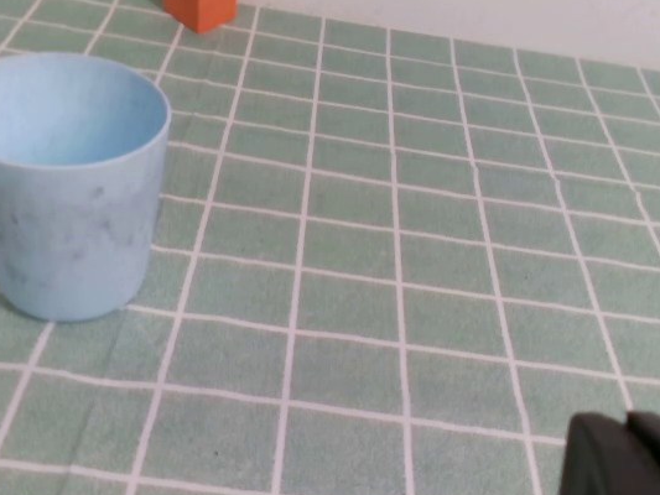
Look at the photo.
Would you say pixel (139, 337) is behind the cup, depth-wise, from the camera's view? (Y/N) -> Y
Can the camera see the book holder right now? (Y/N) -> N
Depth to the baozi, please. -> This photo doesn't show any baozi.
What is the true 3D distance from pixel (510, 344) to pixel (84, 47)? -> 0.332m
